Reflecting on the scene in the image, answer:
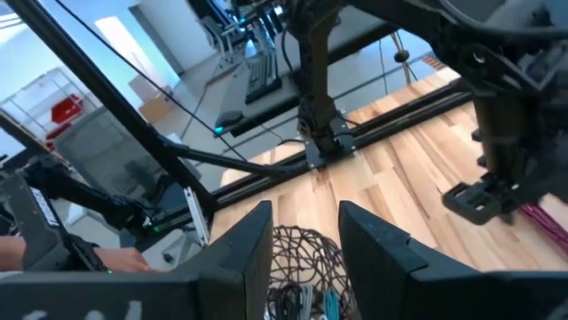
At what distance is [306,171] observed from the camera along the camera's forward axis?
739 mm

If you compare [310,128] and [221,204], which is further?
[221,204]

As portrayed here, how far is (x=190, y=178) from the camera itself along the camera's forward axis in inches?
28.56

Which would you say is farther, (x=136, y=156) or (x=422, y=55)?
(x=422, y=55)

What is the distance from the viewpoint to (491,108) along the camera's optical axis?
290 mm

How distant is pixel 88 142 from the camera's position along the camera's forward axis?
5.402 ft

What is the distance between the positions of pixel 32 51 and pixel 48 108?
2.575ft

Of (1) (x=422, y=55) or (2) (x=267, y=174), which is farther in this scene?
(1) (x=422, y=55)

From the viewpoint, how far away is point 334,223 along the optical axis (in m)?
0.57

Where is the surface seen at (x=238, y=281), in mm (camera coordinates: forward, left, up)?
(53, 8, -22)

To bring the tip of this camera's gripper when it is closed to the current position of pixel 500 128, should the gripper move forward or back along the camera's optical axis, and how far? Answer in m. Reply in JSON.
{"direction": "forward", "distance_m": 0.190}

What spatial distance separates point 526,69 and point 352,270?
0.28 metres

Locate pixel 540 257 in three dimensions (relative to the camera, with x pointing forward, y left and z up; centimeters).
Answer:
(36.7, -33.4, -12.3)

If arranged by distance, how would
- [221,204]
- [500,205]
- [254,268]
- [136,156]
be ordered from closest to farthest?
1. [254,268]
2. [500,205]
3. [221,204]
4. [136,156]

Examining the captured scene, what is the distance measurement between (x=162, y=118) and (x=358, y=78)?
3.35 meters

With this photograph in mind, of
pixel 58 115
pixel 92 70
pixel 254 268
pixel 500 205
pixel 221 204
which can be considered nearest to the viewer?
pixel 254 268

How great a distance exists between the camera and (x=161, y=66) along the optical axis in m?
5.23

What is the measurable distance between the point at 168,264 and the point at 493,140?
6.927ft

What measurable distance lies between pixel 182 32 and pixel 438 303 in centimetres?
595.6

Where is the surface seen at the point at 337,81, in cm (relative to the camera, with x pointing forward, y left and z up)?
(301.5, -59.1, 84.3)

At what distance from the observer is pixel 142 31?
16.370 ft

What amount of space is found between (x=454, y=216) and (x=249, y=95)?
82.4cm

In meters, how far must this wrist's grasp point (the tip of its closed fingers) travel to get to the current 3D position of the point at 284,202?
0.59

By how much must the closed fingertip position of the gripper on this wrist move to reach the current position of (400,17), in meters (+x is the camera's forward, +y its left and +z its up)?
(0.198, -0.118, 0.174)

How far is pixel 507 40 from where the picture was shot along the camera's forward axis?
9.88 inches

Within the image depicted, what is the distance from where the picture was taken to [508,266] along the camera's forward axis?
0.38 m

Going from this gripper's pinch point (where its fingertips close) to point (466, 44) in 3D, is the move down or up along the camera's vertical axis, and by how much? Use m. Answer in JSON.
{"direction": "up", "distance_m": 0.127}
